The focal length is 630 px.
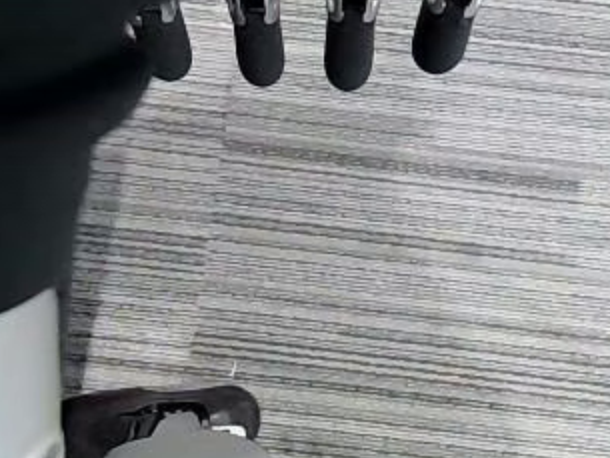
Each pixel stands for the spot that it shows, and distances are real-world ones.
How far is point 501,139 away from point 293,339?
9.94 inches

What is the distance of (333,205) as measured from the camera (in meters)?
0.55

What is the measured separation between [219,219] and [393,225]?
0.15 metres

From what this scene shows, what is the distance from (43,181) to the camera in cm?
5.7

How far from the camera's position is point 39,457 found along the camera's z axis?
0.07 m

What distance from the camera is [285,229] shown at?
1.794ft

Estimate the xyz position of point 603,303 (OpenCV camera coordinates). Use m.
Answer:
(0.252, 0.063, 0.537)

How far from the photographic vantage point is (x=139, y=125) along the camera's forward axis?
56.1cm

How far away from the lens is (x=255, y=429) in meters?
0.47

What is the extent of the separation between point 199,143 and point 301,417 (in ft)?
0.83

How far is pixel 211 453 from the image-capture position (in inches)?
11.43

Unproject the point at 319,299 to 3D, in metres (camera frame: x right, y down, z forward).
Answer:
(0.012, 0.060, 0.539)

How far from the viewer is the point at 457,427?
524mm

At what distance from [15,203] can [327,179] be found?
1.641ft

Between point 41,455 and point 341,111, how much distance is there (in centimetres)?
50.8

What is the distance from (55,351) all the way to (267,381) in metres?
0.47

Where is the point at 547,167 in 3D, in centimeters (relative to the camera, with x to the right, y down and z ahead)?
(21.1, -5.4, 55.3)

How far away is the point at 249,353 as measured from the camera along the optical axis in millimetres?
534
